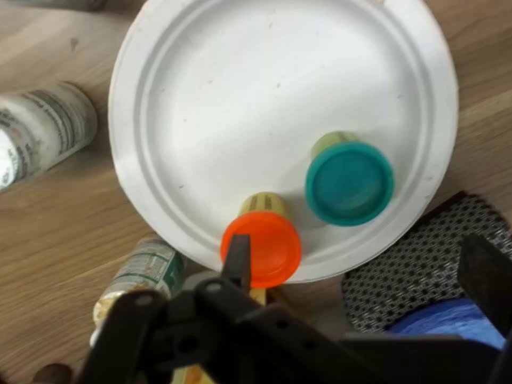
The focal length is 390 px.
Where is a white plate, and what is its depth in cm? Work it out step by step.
Location: (270, 96)
Endpoints: (110, 141), (454, 141)
Size in pixels = 454 - 110 = 344 px
Real size: about 21.9 cm
Depth = focal length * real size / size in pixels = 390 * 21.9 / 344 = 24.8 cm
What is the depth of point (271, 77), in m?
0.25
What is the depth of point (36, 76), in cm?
25.2
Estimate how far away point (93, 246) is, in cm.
30.4
